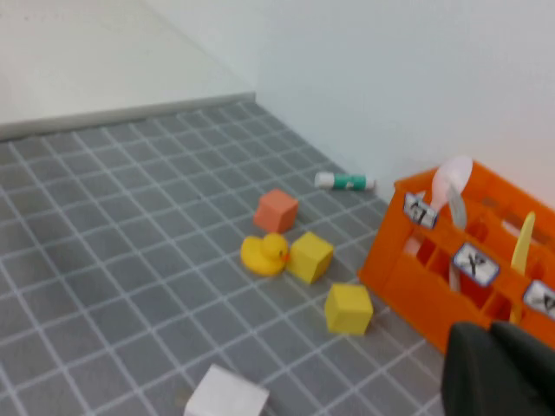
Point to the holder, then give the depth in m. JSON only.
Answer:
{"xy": [424, 276], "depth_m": 0.532}

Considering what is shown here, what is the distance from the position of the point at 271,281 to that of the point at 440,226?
175 mm

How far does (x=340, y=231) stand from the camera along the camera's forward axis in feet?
2.069

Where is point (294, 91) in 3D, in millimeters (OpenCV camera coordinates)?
(28, -194, 798)

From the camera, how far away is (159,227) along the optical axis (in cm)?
57.6

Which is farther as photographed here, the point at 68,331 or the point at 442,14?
the point at 442,14

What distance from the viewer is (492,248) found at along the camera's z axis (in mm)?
555

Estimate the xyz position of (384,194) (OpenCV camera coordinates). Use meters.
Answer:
(0.149, -0.034, 0.719)

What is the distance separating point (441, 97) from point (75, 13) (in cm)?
68.0

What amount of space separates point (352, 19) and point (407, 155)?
18.6 cm

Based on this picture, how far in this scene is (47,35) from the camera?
854 millimetres

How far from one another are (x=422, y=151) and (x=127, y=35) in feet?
1.835

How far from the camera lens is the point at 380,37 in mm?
650

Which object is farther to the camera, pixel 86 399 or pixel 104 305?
pixel 104 305

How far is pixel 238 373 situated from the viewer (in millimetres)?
454

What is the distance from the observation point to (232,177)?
67.5 cm

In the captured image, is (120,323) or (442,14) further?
(442,14)

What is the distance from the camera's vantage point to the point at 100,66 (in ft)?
2.658
